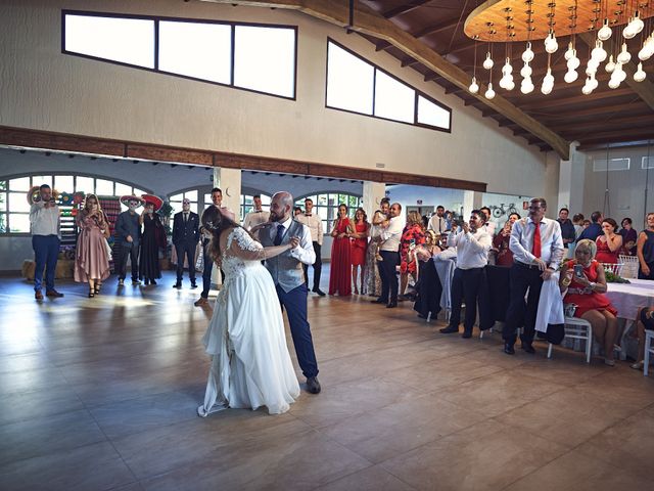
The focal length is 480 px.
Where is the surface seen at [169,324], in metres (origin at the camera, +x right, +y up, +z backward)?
(-1.93, -0.97, -5.80)

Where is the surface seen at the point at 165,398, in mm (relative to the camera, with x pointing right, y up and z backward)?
(-1185, -1118, -3477)

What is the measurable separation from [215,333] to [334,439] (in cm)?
107

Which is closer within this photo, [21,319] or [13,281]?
[21,319]

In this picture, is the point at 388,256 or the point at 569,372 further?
the point at 388,256

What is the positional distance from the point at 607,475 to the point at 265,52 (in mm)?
8679

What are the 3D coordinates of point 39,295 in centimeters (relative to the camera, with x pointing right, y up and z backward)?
(-431, -74, -711)

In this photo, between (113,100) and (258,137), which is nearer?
(113,100)

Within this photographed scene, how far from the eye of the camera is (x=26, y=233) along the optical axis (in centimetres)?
1078

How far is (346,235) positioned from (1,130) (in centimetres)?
548

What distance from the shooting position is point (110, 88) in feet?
25.1

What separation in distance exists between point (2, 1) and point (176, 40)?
2.50m

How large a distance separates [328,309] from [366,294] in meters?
1.64

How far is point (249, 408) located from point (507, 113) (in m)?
10.9

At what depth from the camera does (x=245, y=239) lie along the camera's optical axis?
10.4 ft

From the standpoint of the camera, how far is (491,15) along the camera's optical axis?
5738mm

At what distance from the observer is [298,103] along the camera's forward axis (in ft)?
31.5

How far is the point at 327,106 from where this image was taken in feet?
33.0

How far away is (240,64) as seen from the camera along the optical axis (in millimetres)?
8906

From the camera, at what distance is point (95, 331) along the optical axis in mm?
5320

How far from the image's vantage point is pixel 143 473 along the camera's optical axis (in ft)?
8.03

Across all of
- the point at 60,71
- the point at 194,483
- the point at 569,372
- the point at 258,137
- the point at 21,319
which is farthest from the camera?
the point at 258,137

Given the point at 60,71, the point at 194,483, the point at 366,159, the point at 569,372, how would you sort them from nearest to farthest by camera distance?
1. the point at 194,483
2. the point at 569,372
3. the point at 60,71
4. the point at 366,159
